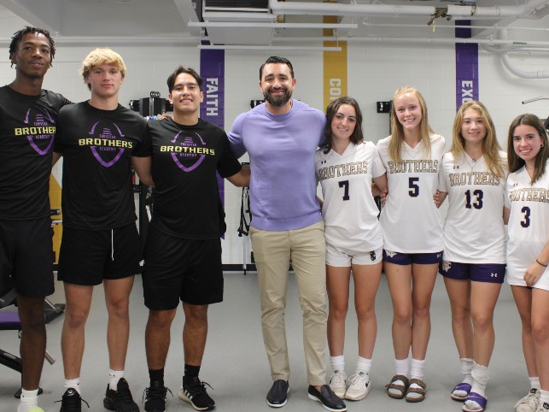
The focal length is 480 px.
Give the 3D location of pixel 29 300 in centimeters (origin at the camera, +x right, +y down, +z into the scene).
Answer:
(-116, 45, 227)

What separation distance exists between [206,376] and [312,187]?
1.38 metres

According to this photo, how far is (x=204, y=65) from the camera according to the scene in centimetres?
643

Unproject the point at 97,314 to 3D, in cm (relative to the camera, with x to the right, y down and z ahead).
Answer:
(-161, 99, 437)

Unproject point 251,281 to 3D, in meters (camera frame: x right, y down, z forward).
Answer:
(-0.28, 0.93, 5.86)

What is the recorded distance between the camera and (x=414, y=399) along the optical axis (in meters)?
2.55

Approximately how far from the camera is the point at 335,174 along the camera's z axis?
8.44 feet

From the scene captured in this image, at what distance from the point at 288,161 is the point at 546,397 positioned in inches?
67.7

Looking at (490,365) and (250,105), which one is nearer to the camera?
(490,365)

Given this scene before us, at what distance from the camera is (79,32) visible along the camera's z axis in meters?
6.39

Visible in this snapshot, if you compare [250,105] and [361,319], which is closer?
[361,319]

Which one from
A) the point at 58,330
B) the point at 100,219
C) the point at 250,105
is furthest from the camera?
the point at 250,105

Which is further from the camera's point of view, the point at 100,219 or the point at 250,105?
the point at 250,105

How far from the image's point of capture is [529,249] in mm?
2306

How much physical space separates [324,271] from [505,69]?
5488 mm

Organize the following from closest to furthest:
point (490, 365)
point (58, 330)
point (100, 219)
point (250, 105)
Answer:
point (100, 219) → point (490, 365) → point (58, 330) → point (250, 105)

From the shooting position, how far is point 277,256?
8.34 ft

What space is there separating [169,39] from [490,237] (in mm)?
5171

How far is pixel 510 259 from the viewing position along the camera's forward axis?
2.37m

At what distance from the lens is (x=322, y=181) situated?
2.64m

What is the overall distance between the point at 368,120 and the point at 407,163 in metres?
4.13

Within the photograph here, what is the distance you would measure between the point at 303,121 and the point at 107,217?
3.66 feet

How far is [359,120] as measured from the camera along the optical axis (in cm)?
261
